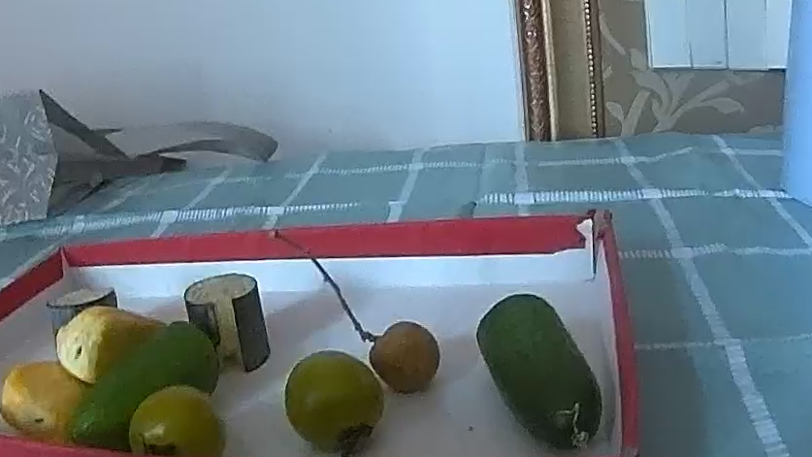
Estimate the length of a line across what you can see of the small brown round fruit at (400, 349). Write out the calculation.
Real span: about 2.6 cm
Opposite edges: (383, 332), (431, 380)
Span in the image = sqrt((431 - 383)^2 + (380 - 332)^2) = 68 px
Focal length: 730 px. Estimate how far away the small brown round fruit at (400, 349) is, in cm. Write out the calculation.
Distance = focal length * real span / span in the image = 730 * 2.6 / 68 = 27.9 cm
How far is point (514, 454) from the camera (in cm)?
24.2
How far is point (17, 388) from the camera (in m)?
0.270
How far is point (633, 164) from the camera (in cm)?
53.6
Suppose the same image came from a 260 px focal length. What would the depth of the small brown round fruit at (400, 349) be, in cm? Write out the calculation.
Distance = focal length * real span / span in the image = 260 * 2.6 / 68 = 9.9 cm
